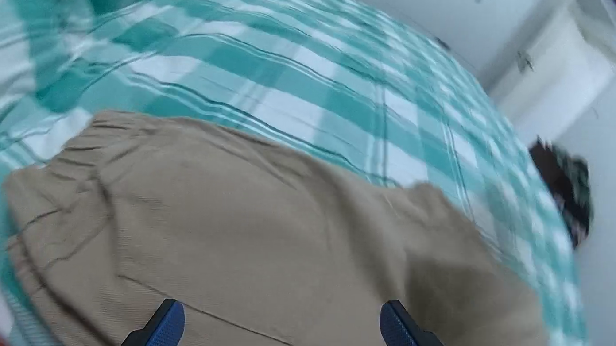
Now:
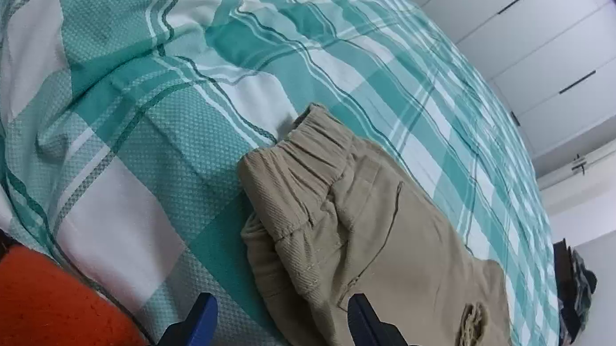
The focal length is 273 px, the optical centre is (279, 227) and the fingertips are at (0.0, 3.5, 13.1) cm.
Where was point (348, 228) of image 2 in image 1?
[110, 195]
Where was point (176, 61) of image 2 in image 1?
out of view
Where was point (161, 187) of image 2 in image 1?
out of view
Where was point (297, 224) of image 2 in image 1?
[31, 217]
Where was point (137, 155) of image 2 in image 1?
out of view
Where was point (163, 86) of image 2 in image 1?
out of view
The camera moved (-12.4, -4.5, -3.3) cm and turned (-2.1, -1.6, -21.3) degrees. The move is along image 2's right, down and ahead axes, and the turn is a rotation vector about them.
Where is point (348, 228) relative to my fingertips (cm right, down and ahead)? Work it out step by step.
Same point in image 1: (110, 195)
Lens distortion: too large to triangulate
Depth ≈ 16.8 cm
Right of the camera = (x - centre x) * depth / focal length = (348 - 279) * 16.8 / 273 = 4.2 cm
Down from the camera = (y - centre y) * depth / focal length = (228 - 227) * 16.8 / 273 = 0.1 cm
Offset = (right, down, depth) - fingertips = (4.2, 0.1, 16.8) - (0.0, 3.5, 13.1) = (4.2, -3.4, 3.7) cm
Between the fingers? no
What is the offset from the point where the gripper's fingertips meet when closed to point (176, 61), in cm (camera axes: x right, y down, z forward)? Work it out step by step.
Same point in image 1: out of view, so can't triangulate
Depth ≈ 16.0 cm
Right of the camera ≈ -7.4 cm
Down from the camera ≈ -12.0 cm
Offset = (right, down, depth) - fingertips = (-7.4, -12.0, 16.0) - (0.0, 3.5, 13.1) = (-7.4, -15.5, 2.9) cm
Between the fingers? no
